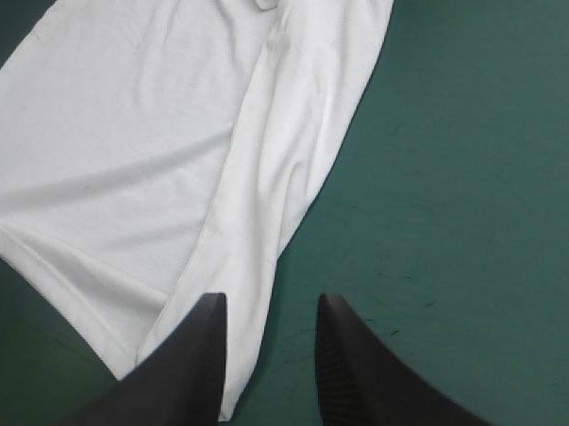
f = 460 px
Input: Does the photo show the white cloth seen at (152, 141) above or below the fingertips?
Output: above
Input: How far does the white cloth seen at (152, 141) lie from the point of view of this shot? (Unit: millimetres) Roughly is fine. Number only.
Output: 434
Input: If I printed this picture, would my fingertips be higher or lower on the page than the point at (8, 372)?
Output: higher
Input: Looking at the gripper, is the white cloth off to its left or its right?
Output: left
